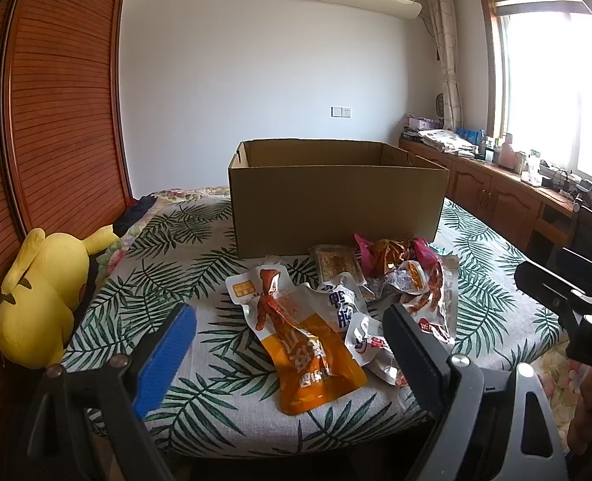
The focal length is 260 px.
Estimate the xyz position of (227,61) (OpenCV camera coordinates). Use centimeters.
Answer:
(-53.6, -141.1, 164.8)

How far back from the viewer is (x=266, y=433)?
5.70 inches

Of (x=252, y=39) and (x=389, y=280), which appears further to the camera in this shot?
(x=252, y=39)

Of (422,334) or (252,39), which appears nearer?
(422,334)

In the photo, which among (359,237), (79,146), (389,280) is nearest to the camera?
(389,280)

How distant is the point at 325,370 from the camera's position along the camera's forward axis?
183 millimetres

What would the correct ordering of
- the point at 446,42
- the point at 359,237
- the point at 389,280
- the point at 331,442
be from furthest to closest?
the point at 446,42 → the point at 359,237 → the point at 389,280 → the point at 331,442

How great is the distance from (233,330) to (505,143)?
188.0cm

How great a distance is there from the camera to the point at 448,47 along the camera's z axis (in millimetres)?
1403

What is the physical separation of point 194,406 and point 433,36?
2.91m

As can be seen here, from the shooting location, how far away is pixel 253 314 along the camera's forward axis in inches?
9.38

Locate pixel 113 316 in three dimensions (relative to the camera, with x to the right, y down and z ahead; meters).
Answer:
(-0.203, 0.087, 0.229)

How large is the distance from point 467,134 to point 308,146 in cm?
182.3

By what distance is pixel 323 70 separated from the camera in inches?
70.61

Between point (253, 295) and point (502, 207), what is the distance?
149.7 centimetres

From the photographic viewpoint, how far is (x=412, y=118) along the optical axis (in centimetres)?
193.8

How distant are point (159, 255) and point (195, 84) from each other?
6.406ft

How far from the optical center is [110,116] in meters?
0.87

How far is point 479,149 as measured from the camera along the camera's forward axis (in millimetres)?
1445

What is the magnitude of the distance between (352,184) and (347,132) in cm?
201.4

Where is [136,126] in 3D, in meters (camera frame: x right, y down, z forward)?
(-1.363, -0.974, 1.755)

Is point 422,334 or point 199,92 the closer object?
point 422,334

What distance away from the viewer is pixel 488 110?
1.38 metres
